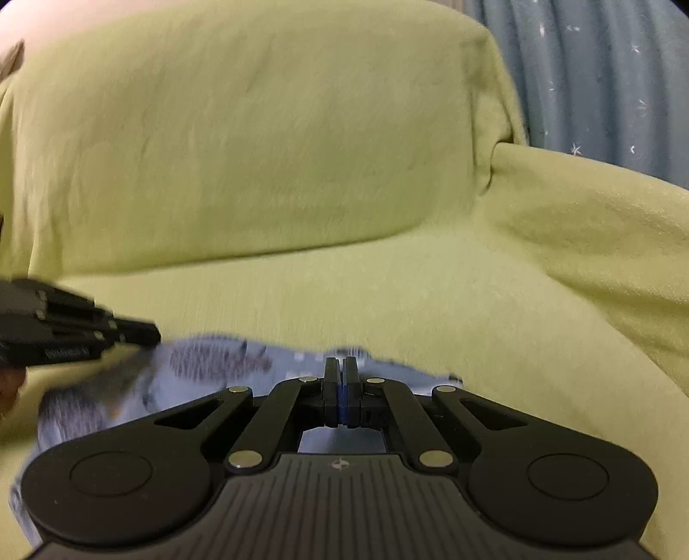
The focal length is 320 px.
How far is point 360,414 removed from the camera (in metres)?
0.093

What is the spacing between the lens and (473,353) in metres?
0.234

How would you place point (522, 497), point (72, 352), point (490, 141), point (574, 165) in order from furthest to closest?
point (490, 141), point (574, 165), point (72, 352), point (522, 497)

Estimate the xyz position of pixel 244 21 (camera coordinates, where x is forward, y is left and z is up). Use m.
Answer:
(0.323, 0.130, 0.382)

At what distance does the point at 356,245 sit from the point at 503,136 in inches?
12.46

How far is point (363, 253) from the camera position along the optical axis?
43.1 centimetres

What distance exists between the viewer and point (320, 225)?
1.512ft

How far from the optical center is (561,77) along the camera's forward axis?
0.356 metres

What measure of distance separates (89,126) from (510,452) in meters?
0.551

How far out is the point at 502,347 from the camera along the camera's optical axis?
23.7 cm

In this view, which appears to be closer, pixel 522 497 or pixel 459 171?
pixel 522 497

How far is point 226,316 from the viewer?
30.5 cm

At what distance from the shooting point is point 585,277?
29.9 centimetres

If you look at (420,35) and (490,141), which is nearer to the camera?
(420,35)

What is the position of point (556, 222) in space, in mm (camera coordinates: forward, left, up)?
(337, -283, 88)

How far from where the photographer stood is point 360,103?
395mm

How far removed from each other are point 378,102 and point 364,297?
28.6 centimetres

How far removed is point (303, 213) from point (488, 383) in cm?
33.8

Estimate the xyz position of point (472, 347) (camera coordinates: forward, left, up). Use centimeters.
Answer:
(24.1, -11.0, -4.7)

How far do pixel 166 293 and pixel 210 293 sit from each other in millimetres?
65

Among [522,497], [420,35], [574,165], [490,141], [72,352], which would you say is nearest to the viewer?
[522,497]

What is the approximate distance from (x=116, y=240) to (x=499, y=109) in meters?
0.652

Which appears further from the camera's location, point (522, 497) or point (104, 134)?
point (104, 134)
